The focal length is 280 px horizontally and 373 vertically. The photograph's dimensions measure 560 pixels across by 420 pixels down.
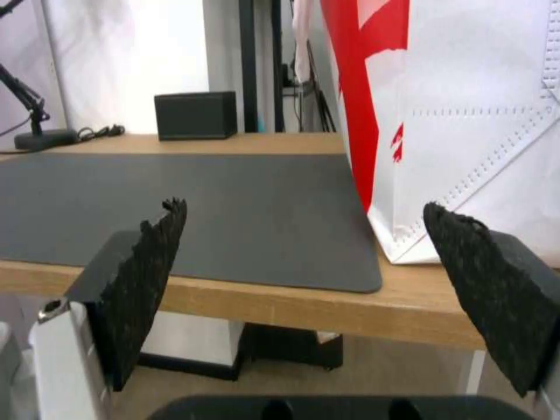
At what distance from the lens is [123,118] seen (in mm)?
966

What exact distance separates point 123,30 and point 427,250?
3.318 ft

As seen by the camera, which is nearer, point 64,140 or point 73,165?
point 73,165

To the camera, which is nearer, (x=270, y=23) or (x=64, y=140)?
(x=64, y=140)

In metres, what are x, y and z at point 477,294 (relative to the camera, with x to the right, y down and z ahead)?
(0.064, 0.021, 0.093)

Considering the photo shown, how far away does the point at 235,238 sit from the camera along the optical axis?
11.34 inches

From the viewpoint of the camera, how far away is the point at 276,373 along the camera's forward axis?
122.6cm

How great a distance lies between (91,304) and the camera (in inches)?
2.83

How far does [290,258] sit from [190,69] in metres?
0.78

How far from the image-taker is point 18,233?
0.33m

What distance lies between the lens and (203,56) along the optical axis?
34.06 inches

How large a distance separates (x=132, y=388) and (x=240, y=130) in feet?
3.02

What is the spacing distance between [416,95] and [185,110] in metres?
0.69

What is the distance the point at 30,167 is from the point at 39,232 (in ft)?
1.25

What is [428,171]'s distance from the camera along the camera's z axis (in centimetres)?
21.4

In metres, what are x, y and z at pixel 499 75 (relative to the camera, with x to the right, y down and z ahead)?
(0.150, -0.069, 0.193)

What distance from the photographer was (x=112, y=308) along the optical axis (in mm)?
76

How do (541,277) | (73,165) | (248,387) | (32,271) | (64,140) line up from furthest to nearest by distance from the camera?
1. (248,387)
2. (64,140)
3. (73,165)
4. (32,271)
5. (541,277)

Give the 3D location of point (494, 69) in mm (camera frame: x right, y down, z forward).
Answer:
(146, -72, 194)

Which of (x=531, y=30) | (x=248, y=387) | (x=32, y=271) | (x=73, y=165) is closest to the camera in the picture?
(x=531, y=30)

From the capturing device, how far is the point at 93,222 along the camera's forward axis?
348mm

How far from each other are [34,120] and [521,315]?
1101mm

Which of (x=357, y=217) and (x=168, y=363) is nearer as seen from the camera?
(x=357, y=217)
